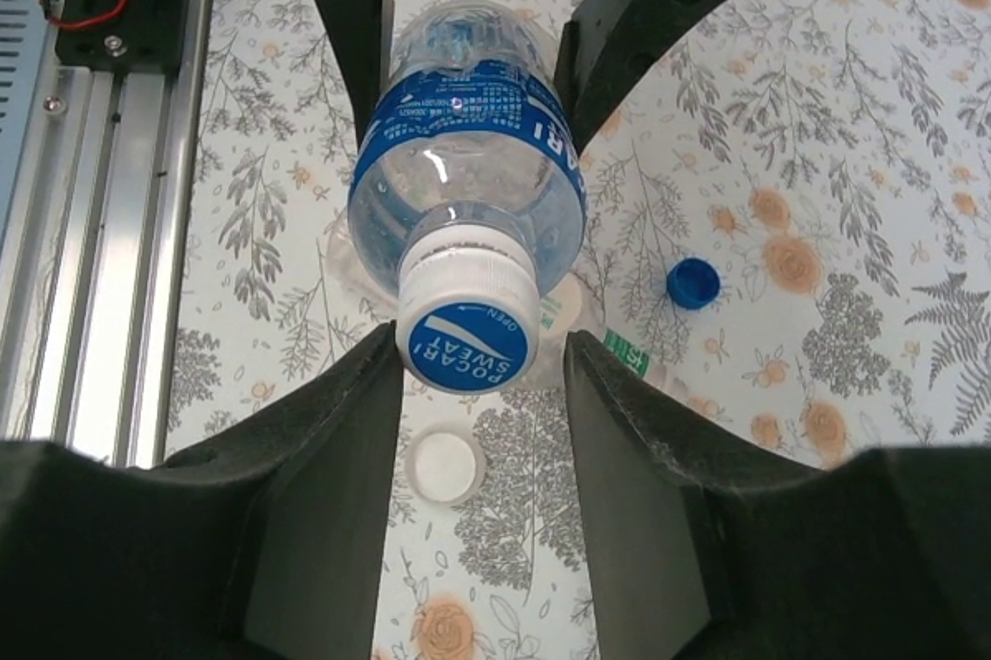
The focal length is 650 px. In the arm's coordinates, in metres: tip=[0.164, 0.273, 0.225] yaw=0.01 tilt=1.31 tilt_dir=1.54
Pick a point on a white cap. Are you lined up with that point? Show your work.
White cap: at (442, 463)
Going straight down, the gripper lands at: (483, 344)
Error right in the picture ≈ 0.014 m (measured in the arm's xy plane; from this camera angle, the point appears left of the landing spot)
Error up in the picture ≈ 0.003 m
Picture right, in the arm's axes = (cos(yaw), sin(yaw)) = (cos(0.01), sin(0.01)) = (1.000, 0.010)
Picture up, in the arm's axes = (-sin(yaw), cos(yaw)) = (-0.010, 1.000)
Move = error right × picture right + error up × picture up = 0.014 × (1.000, 0.010) + 0.003 × (-0.010, 1.000) = (0.014, 0.003) m
New position = tip + move = (0.164, 0.273) + (0.014, 0.003) = (0.178, 0.276) m
Distance to move = √(0.014² + 0.003²) = 0.014 m
Lined up (within 0.02 m)? 0.014 < 0.02, so yes
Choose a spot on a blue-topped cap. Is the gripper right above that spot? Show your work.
Blue-topped cap: at (464, 334)
Going straight down, the gripper lands at: (483, 344)
Error right in the picture ≈ -0.008 m
Error up in the picture ≈ -0.005 m
Picture right, in the arm's axes = (cos(yaw), sin(yaw)) = (cos(0.01), sin(0.01)) = (1.000, 0.010)
Picture up, in the arm's axes = (-sin(yaw), cos(yaw)) = (-0.010, 1.000)
Move = error right × picture right + error up × picture up = -0.008 × (1.000, 0.010) + (-0.005) × (-0.010, 1.000) = (-0.008, -0.005) m
New position = tip + move = (0.164, 0.273) + (-0.008, -0.005) = (0.156, 0.268) m
Distance to move = √((-0.008)² + (-0.005)²) = 0.009 m
Lined up (within 0.02 m)? 0.009 < 0.02, so yes
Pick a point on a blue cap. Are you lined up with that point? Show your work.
Blue cap: at (690, 282)
Going straight down, the gripper lands at: (483, 344)
Error right in the picture ≈ 0.165 m
Error up in the picture ≈ 0.116 m
Picture right, in the arm's axes = (cos(yaw), sin(yaw)) = (cos(0.01), sin(0.01)) = (1.000, 0.010)
Picture up, in the arm's axes = (-sin(yaw), cos(yaw)) = (-0.010, 1.000)
Move = error right × picture right + error up × picture up = 0.165 × (1.000, 0.010) + 0.116 × (-0.010, 1.000) = (0.164, 0.118) m
New position = tip + move = (0.164, 0.273) + (0.164, 0.118) = (0.328, 0.391) m
Distance to move = √(0.164² + 0.118²) = 0.202 m
Lined up (within 0.02 m)? 0.202 ≥ 0.02, so no
